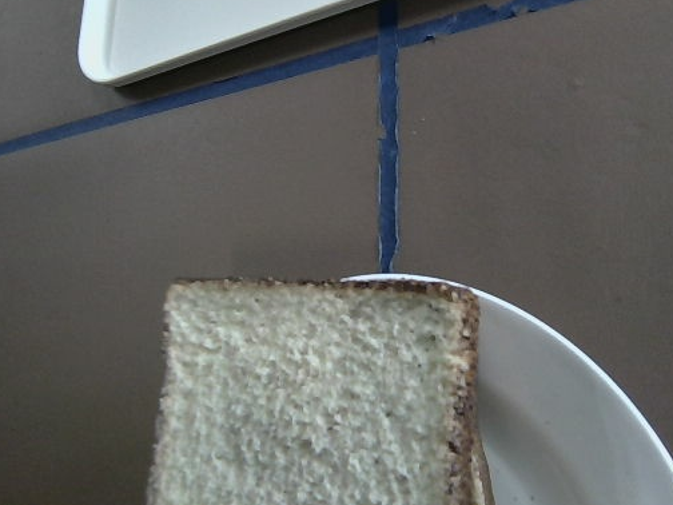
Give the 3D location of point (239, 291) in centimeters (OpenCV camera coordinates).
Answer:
(-2.6, 1.1, 16.9)

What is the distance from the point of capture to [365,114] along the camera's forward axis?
284 mm

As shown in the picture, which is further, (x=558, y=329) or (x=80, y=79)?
(x=80, y=79)

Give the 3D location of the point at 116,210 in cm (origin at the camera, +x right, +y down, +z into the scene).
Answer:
(-12.6, -2.4, 35.6)

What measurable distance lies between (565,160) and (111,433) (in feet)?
0.837

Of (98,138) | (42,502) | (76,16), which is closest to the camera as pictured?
(42,502)

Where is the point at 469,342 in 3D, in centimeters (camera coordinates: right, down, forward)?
(3.3, 2.3, 15.5)

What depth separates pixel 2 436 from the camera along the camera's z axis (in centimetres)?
36.6

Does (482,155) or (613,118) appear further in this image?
(482,155)

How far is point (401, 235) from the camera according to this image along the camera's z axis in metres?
0.262

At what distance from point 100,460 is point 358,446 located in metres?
0.218

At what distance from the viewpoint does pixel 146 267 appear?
335mm

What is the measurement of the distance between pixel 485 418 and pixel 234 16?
0.818ft

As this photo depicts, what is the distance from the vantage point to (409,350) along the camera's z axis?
0.509 ft

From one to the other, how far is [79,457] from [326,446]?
22.8 cm

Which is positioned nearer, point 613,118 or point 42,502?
point 613,118

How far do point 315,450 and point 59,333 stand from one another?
256 mm

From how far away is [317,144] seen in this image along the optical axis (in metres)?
0.294

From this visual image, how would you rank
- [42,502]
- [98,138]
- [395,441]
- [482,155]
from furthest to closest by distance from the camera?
[98,138] → [42,502] → [482,155] → [395,441]

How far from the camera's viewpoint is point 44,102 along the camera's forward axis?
417 millimetres

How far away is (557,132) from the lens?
236 mm

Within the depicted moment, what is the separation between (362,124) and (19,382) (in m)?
0.253

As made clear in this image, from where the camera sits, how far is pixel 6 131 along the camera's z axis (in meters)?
0.433
